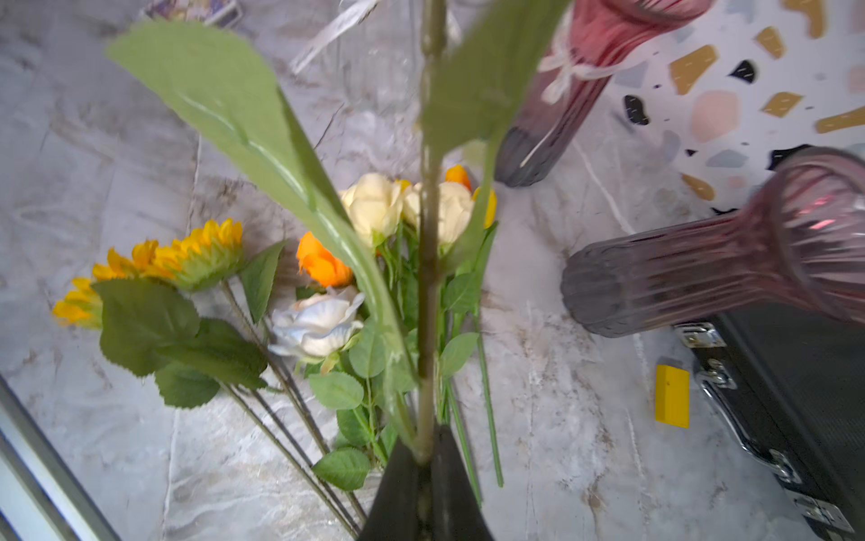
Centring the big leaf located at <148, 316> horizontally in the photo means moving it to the right.
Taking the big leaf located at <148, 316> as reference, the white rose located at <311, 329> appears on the right side in the photo.
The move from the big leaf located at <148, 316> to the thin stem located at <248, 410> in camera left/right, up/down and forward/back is 6.1 centimeters right, 9.1 centimeters down and 4.0 centimeters forward.
